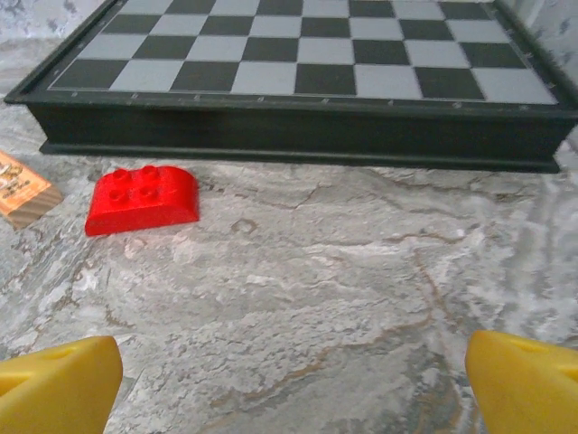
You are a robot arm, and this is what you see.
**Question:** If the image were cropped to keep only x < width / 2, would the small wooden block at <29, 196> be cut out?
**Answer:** no

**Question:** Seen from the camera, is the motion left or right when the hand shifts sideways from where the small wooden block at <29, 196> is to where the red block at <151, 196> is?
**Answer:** right

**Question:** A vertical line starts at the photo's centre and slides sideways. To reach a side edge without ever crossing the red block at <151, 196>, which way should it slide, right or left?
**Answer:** right

